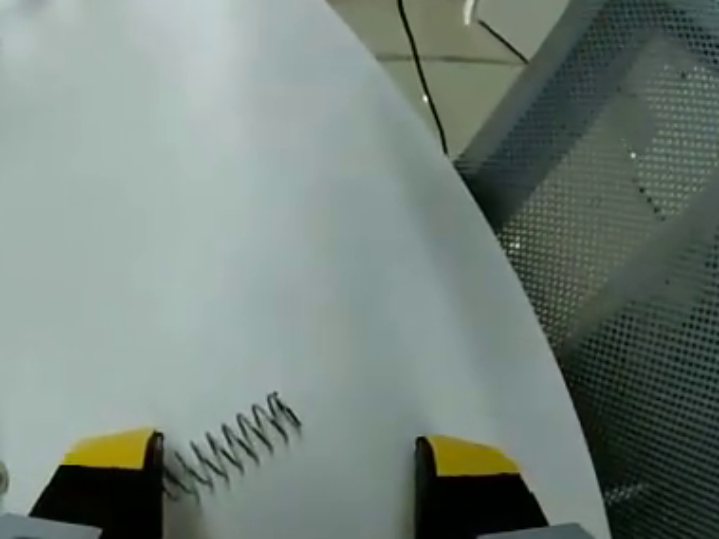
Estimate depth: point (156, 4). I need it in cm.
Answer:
32.9 centimeters
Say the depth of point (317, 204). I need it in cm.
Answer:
19.0 centimeters
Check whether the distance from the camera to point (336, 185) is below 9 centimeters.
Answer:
no
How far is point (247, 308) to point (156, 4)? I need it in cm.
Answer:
39.4 centimeters
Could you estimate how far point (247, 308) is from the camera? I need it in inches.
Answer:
6.1 inches
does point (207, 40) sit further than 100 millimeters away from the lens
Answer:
yes
